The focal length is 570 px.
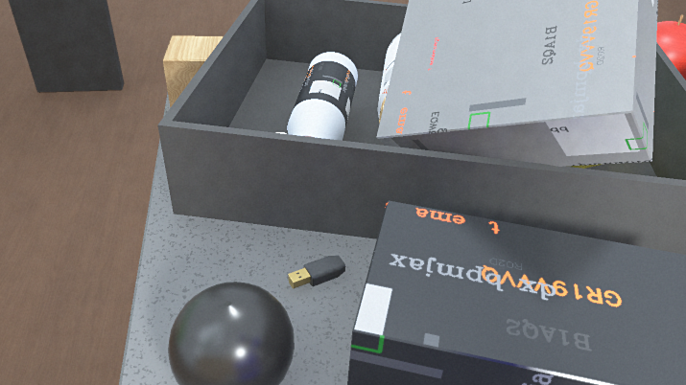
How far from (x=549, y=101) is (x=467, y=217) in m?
0.078

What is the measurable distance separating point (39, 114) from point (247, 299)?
1713 millimetres

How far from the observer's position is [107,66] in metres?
1.798

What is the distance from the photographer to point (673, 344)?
25.7 cm

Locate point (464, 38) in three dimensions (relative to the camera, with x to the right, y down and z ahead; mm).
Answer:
(79, -100, 363)

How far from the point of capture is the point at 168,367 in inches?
12.31

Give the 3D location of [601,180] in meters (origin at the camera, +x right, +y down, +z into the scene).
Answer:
(0.158, -0.007, 0.344)

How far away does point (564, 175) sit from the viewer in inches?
13.61

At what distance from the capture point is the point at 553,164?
1.141 ft

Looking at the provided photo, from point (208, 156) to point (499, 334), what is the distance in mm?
215

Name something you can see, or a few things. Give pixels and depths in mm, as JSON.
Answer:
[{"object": "plug", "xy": [318, 272], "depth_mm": 358}, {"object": "box", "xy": [532, 328], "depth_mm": 260}, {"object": "ball", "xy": [231, 346], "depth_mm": 259}, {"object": "bottle", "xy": [324, 98], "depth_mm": 437}]

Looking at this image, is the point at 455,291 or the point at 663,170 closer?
the point at 455,291

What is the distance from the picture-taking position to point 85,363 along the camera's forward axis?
1071 mm

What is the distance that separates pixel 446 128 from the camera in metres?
0.341

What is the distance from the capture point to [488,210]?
37.0 centimetres

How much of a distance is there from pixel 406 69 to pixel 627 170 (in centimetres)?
22.8
